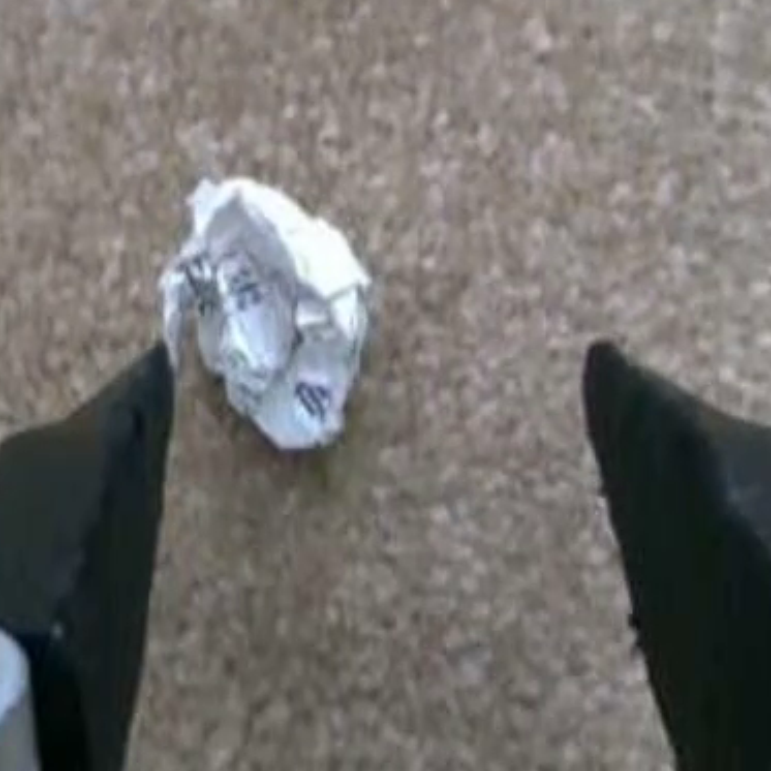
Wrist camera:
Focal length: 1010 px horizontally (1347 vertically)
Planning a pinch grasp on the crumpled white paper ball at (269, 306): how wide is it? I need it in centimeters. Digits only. 3.2
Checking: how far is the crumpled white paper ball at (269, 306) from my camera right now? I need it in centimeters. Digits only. 14.8
